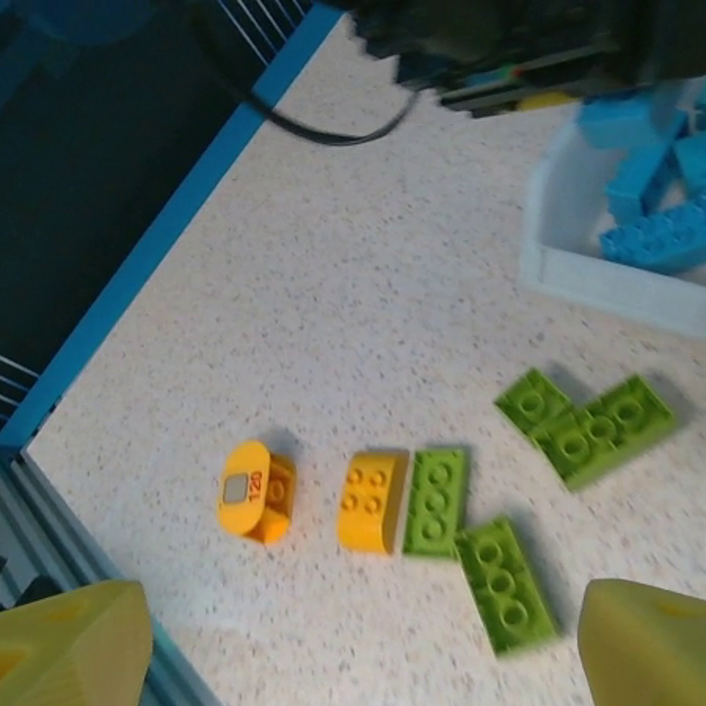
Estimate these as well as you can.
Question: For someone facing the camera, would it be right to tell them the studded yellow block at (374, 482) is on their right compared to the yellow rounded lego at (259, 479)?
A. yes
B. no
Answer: B

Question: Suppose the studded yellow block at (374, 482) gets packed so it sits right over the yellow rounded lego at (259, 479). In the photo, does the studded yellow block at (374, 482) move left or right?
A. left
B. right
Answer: A

